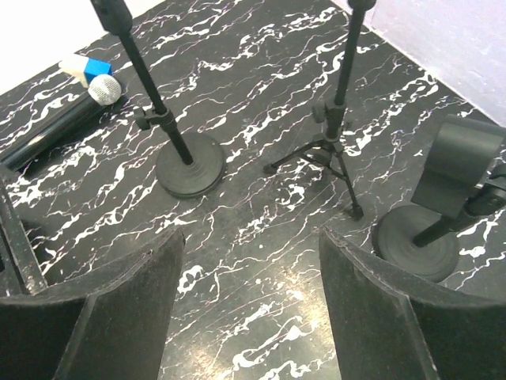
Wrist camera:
* **the tripod stand at (x=329, y=111) distance (gripper tips):** 22.9 cm
